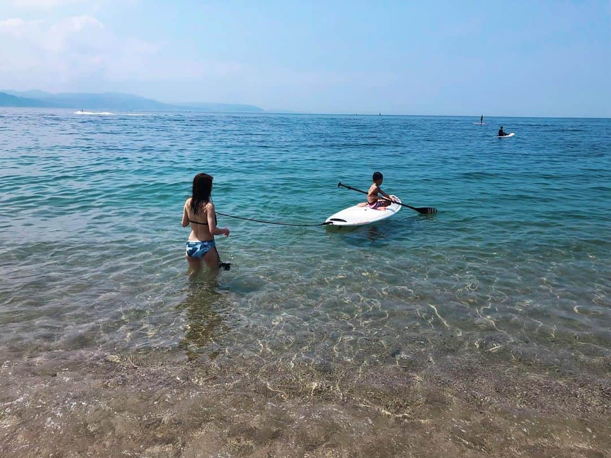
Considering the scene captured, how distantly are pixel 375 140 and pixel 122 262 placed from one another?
3850 centimetres

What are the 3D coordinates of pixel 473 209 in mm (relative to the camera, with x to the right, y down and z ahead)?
(6134, -717, 14504)

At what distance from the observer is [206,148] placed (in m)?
33.2

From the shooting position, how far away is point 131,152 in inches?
1130

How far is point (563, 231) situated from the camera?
460 inches

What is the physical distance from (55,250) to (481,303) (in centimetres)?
946

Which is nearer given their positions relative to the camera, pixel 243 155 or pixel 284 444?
pixel 284 444

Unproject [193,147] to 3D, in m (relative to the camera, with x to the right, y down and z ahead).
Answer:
(-9.54, -7.00, 33.87)

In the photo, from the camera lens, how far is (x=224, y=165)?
80.5 ft

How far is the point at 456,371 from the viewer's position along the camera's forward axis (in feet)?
17.5

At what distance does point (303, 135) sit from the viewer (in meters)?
51.1

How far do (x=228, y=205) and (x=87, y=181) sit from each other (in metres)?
7.54

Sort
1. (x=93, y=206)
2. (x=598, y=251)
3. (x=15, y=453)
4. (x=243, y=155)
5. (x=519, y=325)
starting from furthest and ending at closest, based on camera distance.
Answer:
(x=243, y=155), (x=93, y=206), (x=598, y=251), (x=519, y=325), (x=15, y=453)

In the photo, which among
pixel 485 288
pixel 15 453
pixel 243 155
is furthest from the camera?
pixel 243 155

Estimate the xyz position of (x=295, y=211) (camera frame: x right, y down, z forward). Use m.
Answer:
(-0.35, -0.65, 14.29)

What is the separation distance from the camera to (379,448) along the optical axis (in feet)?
13.1

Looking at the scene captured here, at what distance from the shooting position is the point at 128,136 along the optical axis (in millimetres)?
41422

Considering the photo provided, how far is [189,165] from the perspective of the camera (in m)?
23.9

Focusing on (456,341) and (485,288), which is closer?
(456,341)

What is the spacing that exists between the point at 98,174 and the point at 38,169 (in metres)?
3.32

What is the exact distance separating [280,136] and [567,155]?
2930cm

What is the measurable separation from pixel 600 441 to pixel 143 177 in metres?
19.3

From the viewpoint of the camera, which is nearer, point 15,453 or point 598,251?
point 15,453
